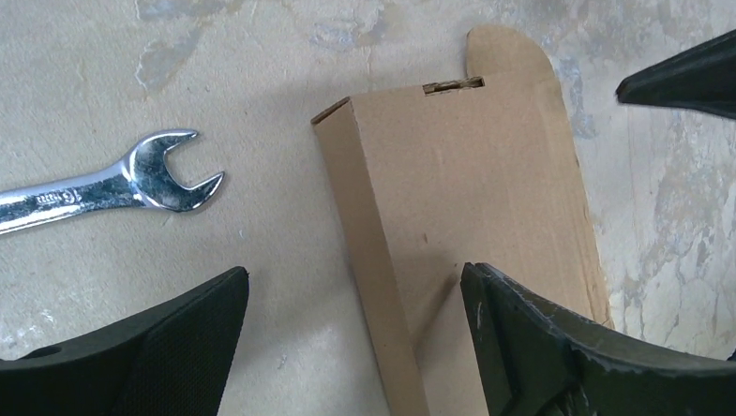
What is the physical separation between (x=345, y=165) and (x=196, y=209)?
64 mm

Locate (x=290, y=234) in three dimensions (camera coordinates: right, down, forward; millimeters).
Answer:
(-35, 12, 183)

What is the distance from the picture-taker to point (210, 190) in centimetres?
16.8

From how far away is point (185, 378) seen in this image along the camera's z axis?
0.350 feet

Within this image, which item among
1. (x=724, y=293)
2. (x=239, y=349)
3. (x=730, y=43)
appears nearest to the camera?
(x=730, y=43)

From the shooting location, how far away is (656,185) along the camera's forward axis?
0.29 m

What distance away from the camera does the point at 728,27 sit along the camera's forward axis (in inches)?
13.62

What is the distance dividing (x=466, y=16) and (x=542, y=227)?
13.1 cm

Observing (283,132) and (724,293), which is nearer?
(283,132)

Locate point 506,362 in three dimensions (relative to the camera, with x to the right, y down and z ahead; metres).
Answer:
(0.043, 0.047, 0.122)

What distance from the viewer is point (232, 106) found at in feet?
0.57

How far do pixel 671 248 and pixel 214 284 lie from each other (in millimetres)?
332

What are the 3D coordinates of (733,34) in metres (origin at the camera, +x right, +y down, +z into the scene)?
(0.123, -0.058, 0.128)

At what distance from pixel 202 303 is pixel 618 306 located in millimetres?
274

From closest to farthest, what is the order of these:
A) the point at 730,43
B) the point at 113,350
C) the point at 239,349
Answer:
the point at 113,350, the point at 730,43, the point at 239,349

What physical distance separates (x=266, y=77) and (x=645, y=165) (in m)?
0.28

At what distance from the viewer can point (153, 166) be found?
158 millimetres

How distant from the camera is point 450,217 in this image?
156mm

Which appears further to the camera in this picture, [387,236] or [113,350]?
[387,236]

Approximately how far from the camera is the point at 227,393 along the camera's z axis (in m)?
0.17

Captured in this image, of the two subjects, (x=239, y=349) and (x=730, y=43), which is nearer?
(x=730, y=43)

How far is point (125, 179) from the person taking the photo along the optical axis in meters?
0.15

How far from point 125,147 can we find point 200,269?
2.18 inches
